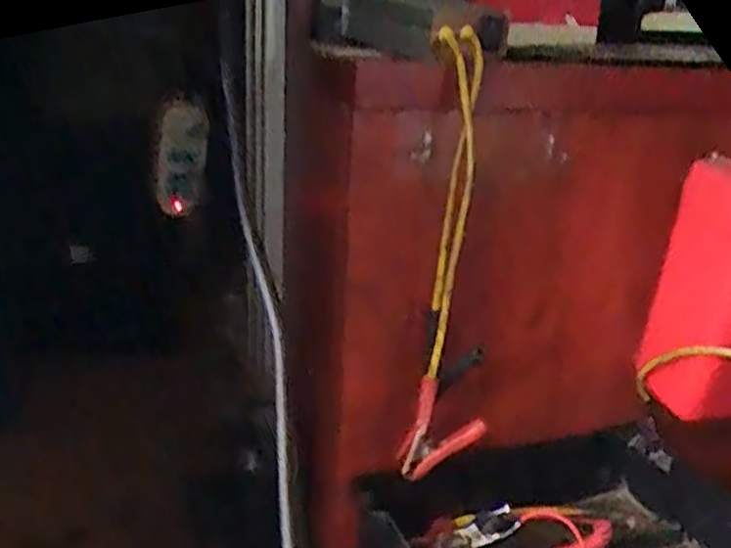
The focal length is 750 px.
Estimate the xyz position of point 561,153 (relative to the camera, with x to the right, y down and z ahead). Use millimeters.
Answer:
(171, -106, 651)

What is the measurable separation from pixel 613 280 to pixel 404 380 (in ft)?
0.745

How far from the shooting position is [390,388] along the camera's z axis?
69.3cm

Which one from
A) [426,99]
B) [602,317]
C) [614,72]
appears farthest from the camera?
[602,317]

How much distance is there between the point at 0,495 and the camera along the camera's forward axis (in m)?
1.175

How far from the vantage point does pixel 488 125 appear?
606 mm

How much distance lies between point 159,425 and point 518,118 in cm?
80.4

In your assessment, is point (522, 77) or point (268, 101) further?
point (268, 101)

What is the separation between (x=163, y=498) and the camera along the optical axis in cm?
123.0

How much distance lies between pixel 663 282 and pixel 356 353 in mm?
302

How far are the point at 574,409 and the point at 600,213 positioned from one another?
20.6 centimetres

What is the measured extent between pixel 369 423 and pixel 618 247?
291 millimetres

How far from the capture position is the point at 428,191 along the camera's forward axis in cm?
60.9

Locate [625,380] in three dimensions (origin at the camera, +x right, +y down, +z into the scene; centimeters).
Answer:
(26.8, 10.9, 76.7)

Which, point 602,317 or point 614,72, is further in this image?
point 602,317

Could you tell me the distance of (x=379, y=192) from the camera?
1.967 ft

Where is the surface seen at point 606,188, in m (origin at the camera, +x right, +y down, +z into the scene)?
(0.222, -0.079, 0.688)

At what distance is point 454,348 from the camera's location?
0.659 metres

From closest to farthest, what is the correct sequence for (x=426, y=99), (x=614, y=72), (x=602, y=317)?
(x=426, y=99) → (x=614, y=72) → (x=602, y=317)

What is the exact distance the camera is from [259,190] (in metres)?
0.811

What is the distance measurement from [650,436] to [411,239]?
0.363 metres

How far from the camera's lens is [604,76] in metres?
0.665

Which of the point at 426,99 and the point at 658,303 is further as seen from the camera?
the point at 658,303
